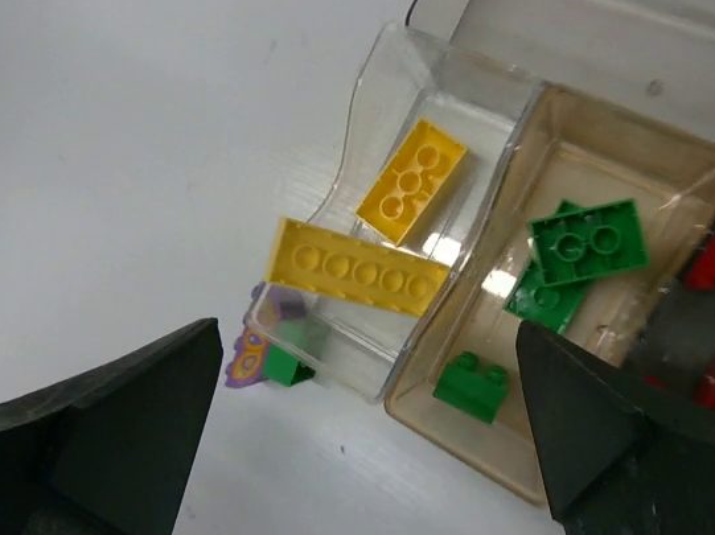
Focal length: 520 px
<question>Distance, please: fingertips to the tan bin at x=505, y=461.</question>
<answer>12 centimeters</answer>
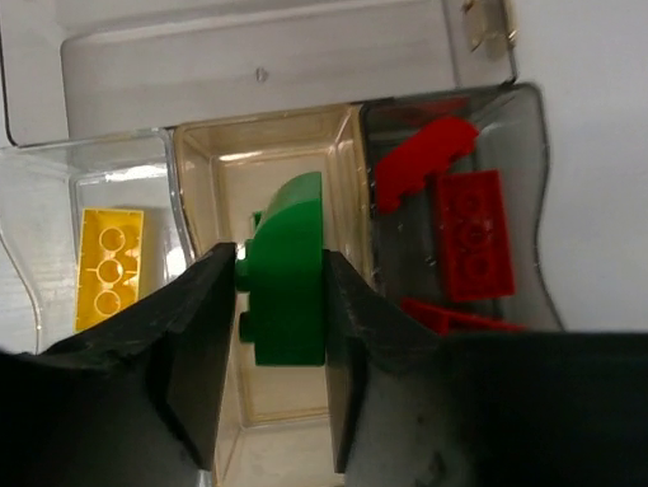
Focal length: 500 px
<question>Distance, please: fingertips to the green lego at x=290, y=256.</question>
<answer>2 centimeters</answer>
